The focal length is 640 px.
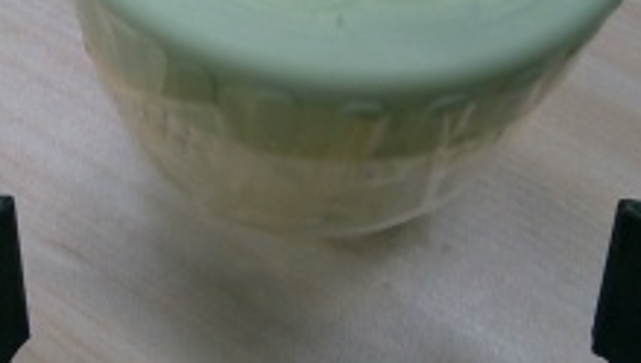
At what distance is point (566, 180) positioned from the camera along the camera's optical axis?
0.498ft

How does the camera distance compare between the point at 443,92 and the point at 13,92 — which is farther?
the point at 13,92

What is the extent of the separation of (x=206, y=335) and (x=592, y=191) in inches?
3.62

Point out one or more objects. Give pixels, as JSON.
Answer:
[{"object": "green lidded cup", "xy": [346, 16]}]

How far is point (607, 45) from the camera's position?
0.168 meters

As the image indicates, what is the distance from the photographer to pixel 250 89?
0.227ft

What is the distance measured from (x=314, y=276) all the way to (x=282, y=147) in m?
0.063

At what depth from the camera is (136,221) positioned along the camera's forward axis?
0.136 metres

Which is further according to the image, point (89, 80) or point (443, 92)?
point (89, 80)

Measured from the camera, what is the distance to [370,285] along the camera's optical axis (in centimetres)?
13.6

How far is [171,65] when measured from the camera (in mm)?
70

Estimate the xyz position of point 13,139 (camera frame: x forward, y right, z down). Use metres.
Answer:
(0.139, -0.071, -0.010)

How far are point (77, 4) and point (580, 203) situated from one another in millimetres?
118

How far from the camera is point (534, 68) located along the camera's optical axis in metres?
0.073

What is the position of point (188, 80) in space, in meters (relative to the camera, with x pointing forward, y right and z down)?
(0.071, -0.015, -0.011)

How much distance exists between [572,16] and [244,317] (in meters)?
0.086

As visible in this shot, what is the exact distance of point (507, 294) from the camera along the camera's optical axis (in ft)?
0.458
